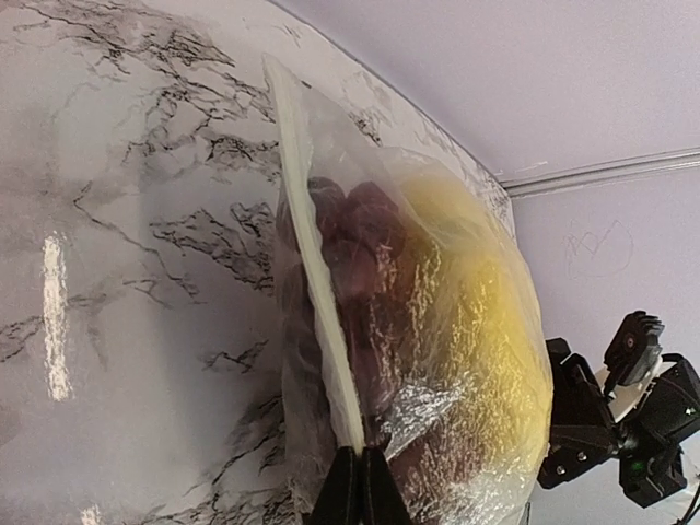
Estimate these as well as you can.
Input: I need to know which is nearer the camera, the spot at [188, 131] or the spot at [254, 109]. Reply in plain English.
Output: The spot at [188, 131] is closer.
Input: Quick one: depth of the spot at [421, 408]? I need it in centimeters. Reply in plain English.
Output: The depth is 11.2 centimetres.
Input: Tell me how far into the scene the spot at [91, 78] sits, measured from the camera. I need it in centimeters. Reply in plain English.
Output: About 10.5 centimetres from the camera.
Input: Of the two, the spot at [246, 50] and the spot at [531, 101], which one is farther back? Reply in plain English.
Output: That's the spot at [531, 101].
Input: Quick check: how far is the spot at [421, 408] from the spot at [91, 78]? I need it in centimeters. Reply in plain English.
Output: The distance is about 17.2 centimetres.
Input: Need depth of the spot at [561, 415] from the camera. I need it in centimeters. Reply in plain English.
Output: Somewhere near 24.8 centimetres.
